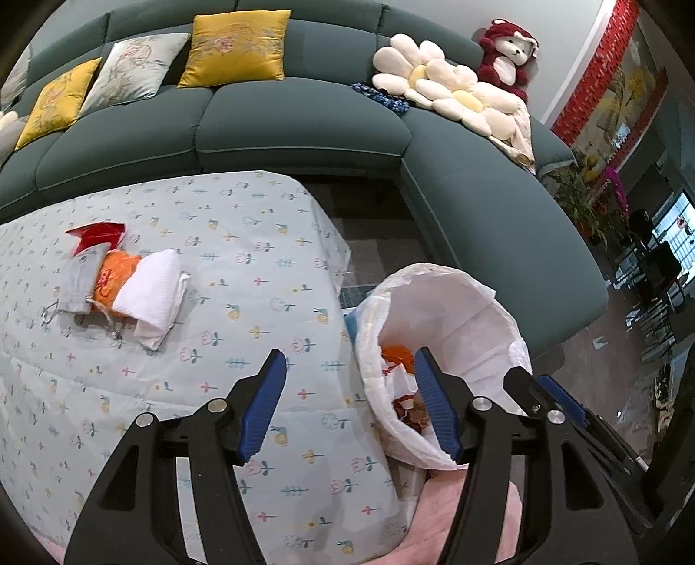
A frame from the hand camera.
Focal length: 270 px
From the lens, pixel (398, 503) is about 19.7cm away.
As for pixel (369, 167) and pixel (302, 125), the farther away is pixel (369, 167).
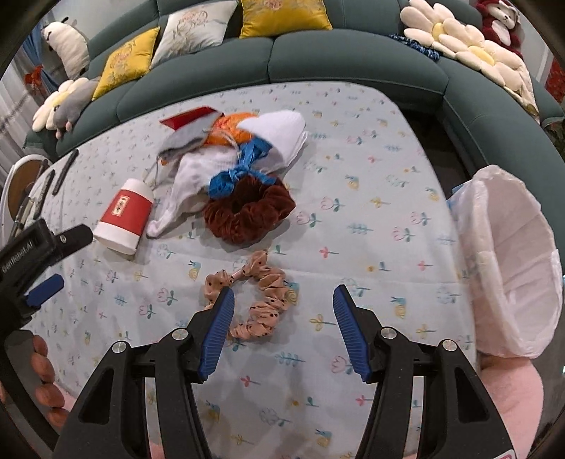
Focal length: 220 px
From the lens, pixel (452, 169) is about 75.7cm away.
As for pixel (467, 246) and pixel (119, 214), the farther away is pixel (119, 214).
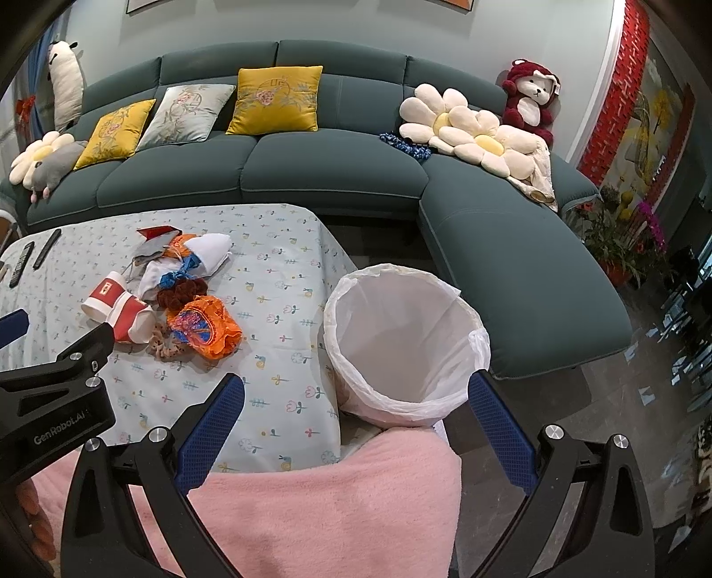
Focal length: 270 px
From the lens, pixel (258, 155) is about 90.4cm away.
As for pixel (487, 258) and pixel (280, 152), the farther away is pixel (280, 152).
